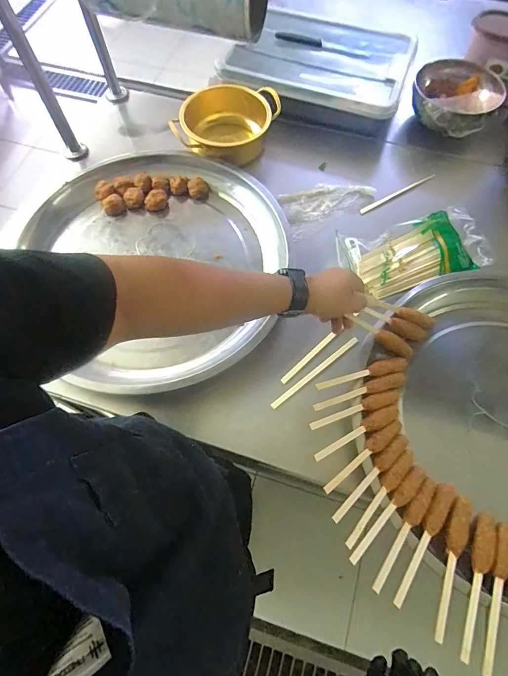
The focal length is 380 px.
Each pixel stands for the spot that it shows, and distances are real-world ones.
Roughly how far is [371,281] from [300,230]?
166mm

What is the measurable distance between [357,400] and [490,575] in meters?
0.26

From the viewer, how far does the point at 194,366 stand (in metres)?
0.58

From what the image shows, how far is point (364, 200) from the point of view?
2.430 feet

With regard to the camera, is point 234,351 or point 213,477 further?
point 234,351

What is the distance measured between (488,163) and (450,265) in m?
0.31

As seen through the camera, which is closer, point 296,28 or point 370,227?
point 370,227

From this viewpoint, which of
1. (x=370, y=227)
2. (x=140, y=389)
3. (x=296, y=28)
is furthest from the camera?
(x=296, y=28)

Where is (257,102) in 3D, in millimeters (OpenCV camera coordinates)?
(7, -494, 791)

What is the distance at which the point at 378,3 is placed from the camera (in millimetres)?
1011

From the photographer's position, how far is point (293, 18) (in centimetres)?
85.6

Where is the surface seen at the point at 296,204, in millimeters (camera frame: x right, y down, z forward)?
(82, -260, 735)

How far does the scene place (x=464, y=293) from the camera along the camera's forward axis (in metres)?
0.62

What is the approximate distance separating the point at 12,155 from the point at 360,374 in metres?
2.35

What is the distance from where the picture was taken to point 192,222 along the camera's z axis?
0.72 meters

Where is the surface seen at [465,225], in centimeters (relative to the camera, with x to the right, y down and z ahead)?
(38.5, -20.6, 68.7)

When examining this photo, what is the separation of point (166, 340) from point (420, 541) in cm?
45.4

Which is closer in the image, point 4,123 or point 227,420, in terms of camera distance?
point 227,420

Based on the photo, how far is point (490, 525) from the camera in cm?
49.9

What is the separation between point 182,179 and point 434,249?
1.604 ft

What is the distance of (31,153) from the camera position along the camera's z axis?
207.9 cm

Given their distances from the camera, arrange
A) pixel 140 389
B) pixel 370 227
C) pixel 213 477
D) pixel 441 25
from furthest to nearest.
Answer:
pixel 441 25
pixel 370 227
pixel 140 389
pixel 213 477

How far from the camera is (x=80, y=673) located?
0.617ft
